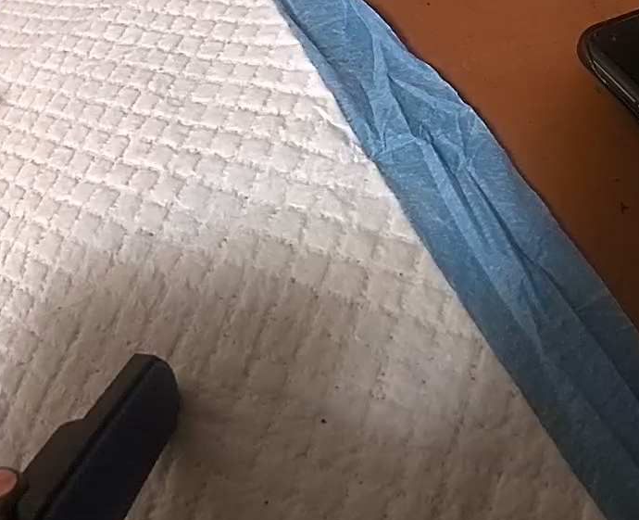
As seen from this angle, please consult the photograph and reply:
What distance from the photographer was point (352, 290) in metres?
0.13

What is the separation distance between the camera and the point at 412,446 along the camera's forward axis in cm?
10.7

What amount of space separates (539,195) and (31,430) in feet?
0.45

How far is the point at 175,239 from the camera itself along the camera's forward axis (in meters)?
0.14

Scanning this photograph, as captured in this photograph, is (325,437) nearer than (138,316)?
Yes

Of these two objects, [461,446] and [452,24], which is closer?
[461,446]

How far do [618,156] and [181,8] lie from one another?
157 mm

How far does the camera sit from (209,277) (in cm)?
13.3

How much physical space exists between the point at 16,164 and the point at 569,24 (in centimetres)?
18.6

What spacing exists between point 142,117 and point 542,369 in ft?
0.43

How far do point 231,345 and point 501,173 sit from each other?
0.08 m

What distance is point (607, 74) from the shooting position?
140mm

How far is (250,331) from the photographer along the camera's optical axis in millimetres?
125

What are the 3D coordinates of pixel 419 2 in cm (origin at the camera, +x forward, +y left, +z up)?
(17.6, -3.2, 8.6)

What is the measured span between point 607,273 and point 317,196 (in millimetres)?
72

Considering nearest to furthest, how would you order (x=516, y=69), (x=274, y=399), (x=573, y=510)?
(x=573, y=510), (x=274, y=399), (x=516, y=69)

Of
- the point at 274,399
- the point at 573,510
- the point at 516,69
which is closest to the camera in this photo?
the point at 573,510

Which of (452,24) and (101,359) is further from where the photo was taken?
(452,24)

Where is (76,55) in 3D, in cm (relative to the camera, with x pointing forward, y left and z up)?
(18.9, 9.3, 7.2)

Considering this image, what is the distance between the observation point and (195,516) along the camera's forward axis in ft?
0.35

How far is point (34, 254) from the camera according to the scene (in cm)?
14.5

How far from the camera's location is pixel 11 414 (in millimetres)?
123

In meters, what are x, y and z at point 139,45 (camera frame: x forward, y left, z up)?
(0.185, 0.066, 0.073)
